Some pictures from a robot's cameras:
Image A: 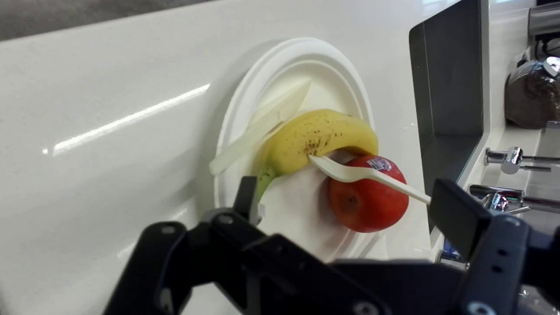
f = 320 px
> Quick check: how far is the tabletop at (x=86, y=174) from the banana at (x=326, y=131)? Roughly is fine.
7 inches
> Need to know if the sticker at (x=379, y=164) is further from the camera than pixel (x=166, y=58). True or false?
true
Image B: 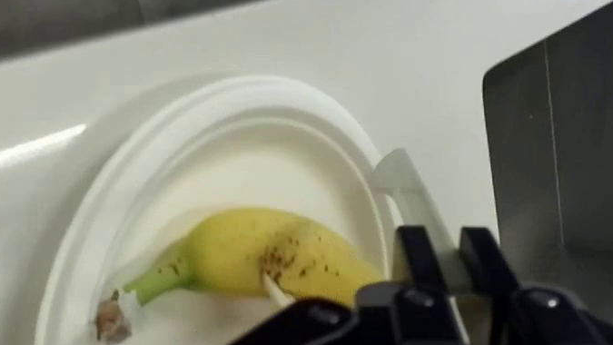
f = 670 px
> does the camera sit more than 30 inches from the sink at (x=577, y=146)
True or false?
true
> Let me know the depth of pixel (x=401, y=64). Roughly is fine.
16 inches
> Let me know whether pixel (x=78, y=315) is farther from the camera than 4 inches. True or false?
true
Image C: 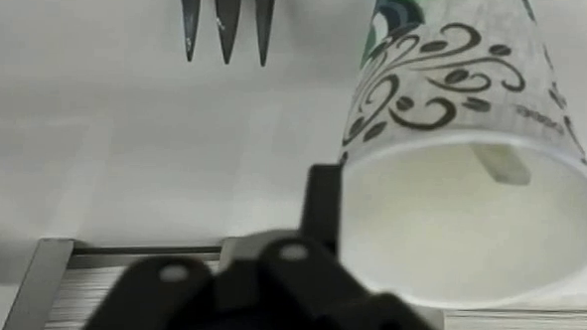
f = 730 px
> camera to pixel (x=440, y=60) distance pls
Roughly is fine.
8 inches
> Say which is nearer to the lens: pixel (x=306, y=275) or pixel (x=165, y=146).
pixel (x=306, y=275)
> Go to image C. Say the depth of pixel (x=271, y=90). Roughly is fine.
14 inches
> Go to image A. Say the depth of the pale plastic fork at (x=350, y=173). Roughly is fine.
11 inches
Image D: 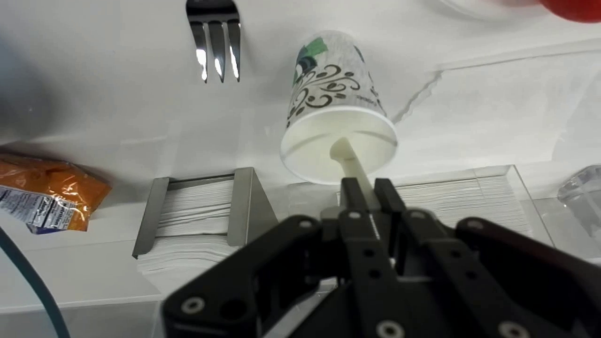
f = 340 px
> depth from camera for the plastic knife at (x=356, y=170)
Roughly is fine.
7 inches
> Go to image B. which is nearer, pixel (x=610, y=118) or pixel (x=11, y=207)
pixel (x=11, y=207)
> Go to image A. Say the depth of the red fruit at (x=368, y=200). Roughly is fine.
12 inches
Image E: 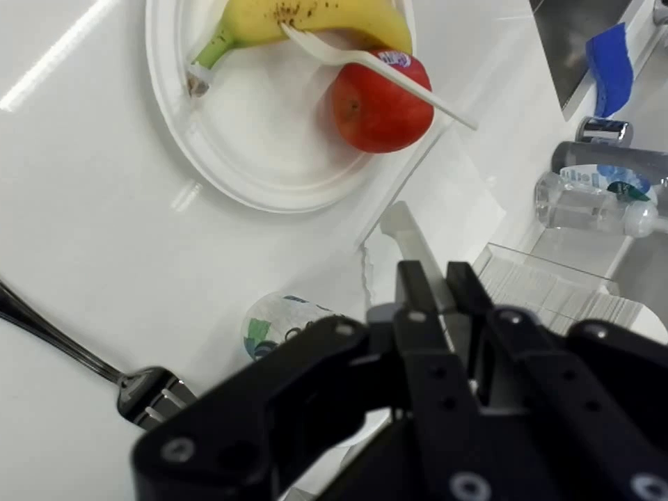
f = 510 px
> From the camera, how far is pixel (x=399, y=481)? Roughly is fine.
3 inches
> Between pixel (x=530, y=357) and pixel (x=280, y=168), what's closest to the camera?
pixel (x=530, y=357)
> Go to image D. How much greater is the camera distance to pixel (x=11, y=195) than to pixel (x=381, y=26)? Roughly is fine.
4 inches
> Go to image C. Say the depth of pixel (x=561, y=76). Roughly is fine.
12 inches
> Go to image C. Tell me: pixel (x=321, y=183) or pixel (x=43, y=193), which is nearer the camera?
pixel (x=321, y=183)
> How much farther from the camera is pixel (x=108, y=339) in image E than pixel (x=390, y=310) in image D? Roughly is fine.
11 inches
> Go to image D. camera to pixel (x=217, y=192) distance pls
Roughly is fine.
18 inches
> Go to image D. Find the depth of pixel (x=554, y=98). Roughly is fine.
15 inches
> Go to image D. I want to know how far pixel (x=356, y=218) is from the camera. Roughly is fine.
5 inches
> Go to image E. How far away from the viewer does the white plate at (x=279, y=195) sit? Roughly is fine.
15 inches
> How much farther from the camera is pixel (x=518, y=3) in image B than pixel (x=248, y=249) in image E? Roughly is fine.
6 inches
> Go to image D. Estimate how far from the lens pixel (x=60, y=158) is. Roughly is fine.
17 inches
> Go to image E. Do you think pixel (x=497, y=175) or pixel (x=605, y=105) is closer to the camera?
pixel (x=497, y=175)
